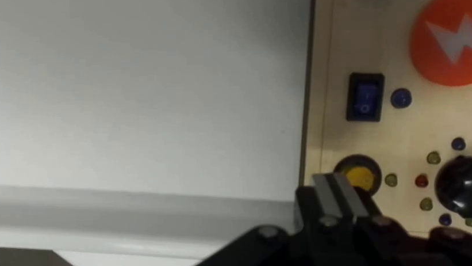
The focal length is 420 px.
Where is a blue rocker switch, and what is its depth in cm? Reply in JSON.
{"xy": [364, 98], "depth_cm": 19.1}
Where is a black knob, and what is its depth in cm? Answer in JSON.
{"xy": [469, 185], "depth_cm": 18.8}
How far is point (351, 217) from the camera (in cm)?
13.8
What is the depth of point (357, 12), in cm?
18.1
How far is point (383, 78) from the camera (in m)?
0.187
